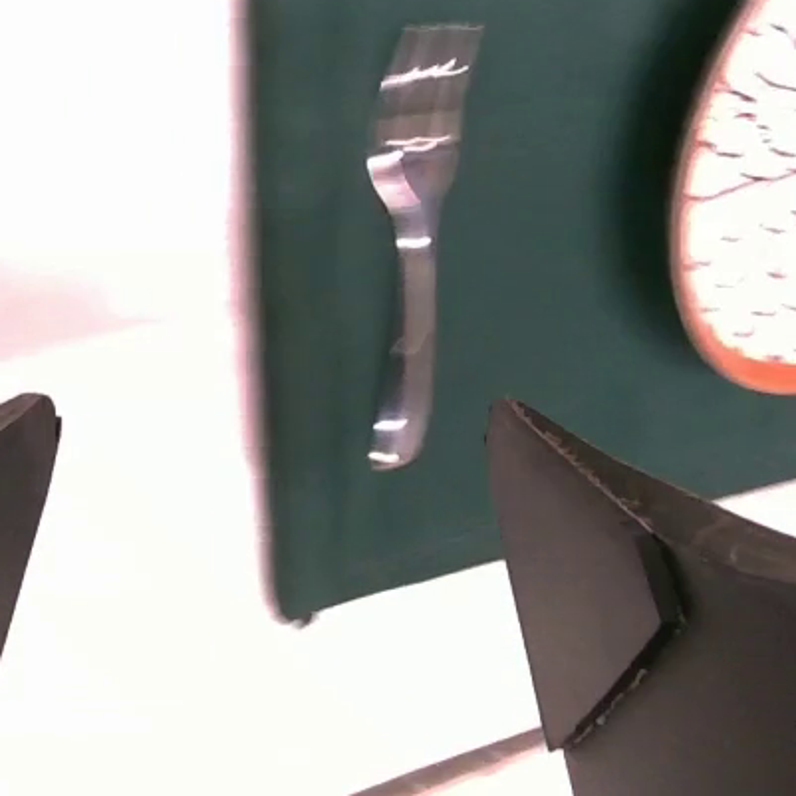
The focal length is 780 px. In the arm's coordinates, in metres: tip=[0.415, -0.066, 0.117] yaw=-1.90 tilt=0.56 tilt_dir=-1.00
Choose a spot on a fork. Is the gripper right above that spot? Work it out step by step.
Fork: at (413, 159)
Going straight down, the gripper lands at: (154, 240)
Gap right in the image ~ 0.085 m
Gap up in the image ~ 0.018 m
Image right, in the arm's axes = (cos(yaw), sin(yaw)) = (cos(-1.90), sin(-1.90)) = (-0.323, -0.946)
Image up, in the arm's axes = (-sin(yaw), cos(yaw)) = (0.946, -0.323)
Move = gap right * image right + gap up * image up = 0.085 * (-0.323, -0.946) + 0.018 * (0.946, -0.323) = (-0.010, -0.086) m
Target = tip + move = (0.415, -0.066) + (-0.010, -0.086) = (0.405, -0.152) m
Distance to move = sqrt((-0.010)**2 + (-0.086)**2) = 0.087 m
Lined up (within 0.02 m)? 0.087 >= 0.02, so no
